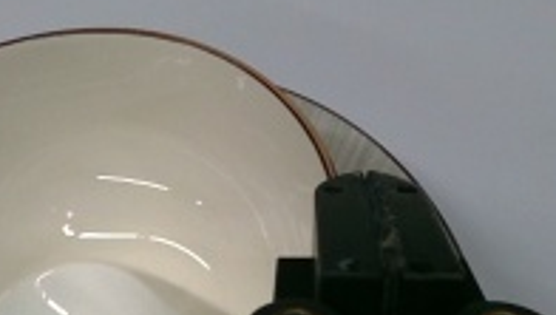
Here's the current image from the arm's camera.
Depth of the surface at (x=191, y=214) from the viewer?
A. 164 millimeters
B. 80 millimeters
A
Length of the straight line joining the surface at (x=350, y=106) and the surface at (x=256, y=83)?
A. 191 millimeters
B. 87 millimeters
B
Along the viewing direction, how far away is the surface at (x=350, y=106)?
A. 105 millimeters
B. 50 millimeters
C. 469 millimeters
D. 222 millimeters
D
